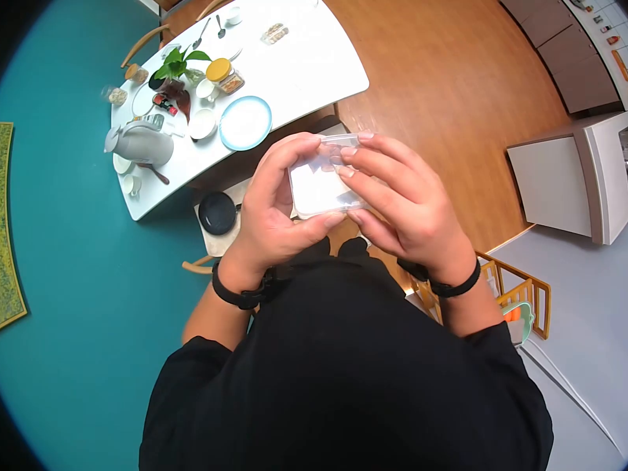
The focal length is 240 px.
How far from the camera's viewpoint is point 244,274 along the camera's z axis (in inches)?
10.46

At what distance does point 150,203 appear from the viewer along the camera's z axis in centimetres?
88.2

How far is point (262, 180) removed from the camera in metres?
0.201

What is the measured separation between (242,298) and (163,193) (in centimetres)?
83.7

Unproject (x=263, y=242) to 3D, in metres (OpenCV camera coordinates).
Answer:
(-0.050, 0.007, 0.234)

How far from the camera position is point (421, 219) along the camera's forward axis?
0.185m

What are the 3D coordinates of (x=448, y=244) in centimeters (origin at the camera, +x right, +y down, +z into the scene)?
(13.4, 0.8, 21.4)

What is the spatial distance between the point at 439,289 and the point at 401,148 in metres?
0.190

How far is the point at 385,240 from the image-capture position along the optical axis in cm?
21.3

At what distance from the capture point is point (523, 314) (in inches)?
22.59

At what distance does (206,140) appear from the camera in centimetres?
80.2

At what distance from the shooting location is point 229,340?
1.068 feet

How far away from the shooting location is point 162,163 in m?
0.838

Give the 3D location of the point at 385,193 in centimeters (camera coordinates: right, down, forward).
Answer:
(5.7, -3.4, 18.5)
